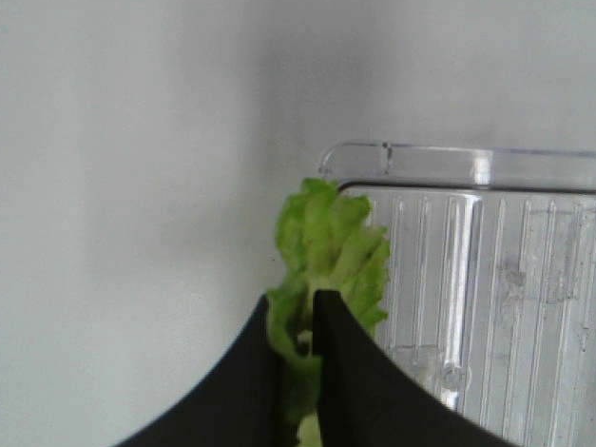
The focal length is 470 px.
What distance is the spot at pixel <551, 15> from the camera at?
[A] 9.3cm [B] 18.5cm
[B]

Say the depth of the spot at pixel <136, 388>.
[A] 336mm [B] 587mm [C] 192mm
[C]

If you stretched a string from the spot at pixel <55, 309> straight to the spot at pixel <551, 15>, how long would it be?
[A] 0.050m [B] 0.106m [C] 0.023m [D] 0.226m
[D]

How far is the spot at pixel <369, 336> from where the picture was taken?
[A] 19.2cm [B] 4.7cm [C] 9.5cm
[C]

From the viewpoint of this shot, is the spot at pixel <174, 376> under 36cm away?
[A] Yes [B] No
[A]

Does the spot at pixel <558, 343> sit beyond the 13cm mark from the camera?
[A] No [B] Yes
[B]

